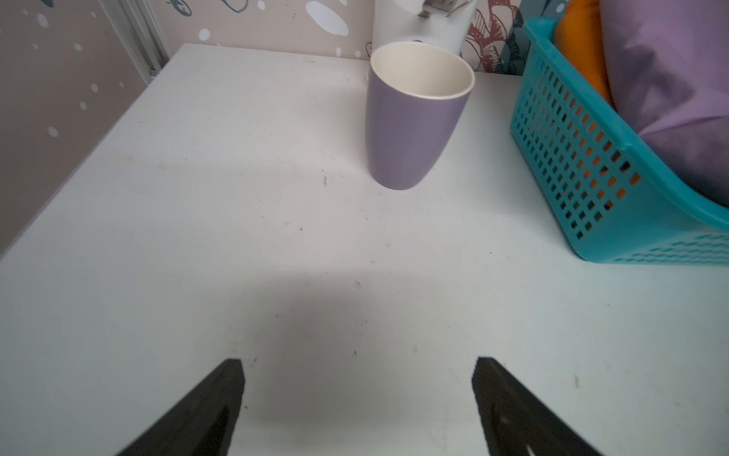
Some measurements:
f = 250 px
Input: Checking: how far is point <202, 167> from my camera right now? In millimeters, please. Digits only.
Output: 263
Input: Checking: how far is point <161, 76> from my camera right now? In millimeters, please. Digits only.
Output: 346
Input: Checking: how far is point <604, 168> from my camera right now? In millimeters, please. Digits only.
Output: 201
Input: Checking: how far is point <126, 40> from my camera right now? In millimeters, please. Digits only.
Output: 365
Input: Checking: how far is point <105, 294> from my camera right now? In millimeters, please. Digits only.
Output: 188
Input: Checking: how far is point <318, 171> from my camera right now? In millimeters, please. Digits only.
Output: 274
